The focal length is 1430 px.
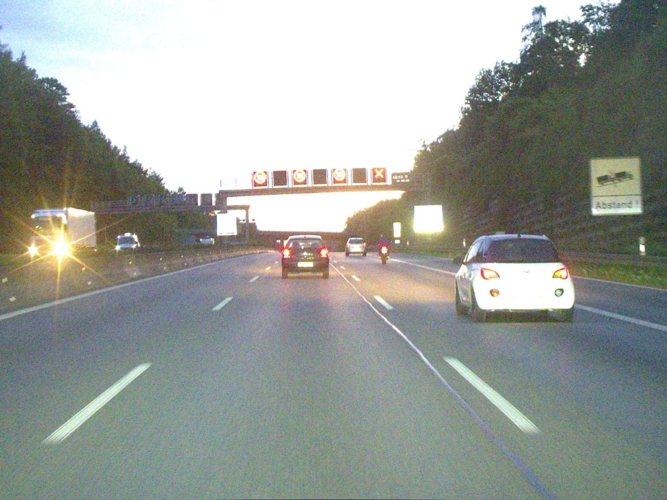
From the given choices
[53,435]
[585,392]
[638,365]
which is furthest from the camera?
[638,365]

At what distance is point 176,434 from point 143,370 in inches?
187

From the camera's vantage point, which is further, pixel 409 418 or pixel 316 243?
pixel 316 243

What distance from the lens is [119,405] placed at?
12.4m

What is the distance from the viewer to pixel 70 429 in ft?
35.9

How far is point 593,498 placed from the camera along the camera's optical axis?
26.7 ft

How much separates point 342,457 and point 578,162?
71826 mm

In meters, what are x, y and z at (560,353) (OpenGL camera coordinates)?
(2.79, -1.26, -17.56)

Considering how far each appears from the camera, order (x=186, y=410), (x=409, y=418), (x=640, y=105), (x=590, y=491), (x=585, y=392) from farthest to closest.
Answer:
(x=640, y=105) > (x=585, y=392) > (x=186, y=410) > (x=409, y=418) > (x=590, y=491)

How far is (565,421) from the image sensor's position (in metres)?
11.4

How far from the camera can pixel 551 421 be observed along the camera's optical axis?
37.3 feet

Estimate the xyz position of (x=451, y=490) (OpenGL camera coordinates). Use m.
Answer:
(0.69, -1.40, -8.35)

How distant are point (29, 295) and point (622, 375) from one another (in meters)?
18.1

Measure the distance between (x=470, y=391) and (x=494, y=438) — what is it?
2994 millimetres

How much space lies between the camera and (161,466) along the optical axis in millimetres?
9183

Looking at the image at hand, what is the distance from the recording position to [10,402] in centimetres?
1266

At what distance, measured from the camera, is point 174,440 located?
1046cm

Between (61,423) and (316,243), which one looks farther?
(316,243)

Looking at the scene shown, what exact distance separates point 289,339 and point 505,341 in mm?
2986

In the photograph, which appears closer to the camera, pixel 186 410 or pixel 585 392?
pixel 186 410

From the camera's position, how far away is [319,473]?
352 inches

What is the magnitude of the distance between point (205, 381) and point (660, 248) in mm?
35835

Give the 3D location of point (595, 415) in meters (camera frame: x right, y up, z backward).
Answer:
(2.17, -1.36, -11.82)
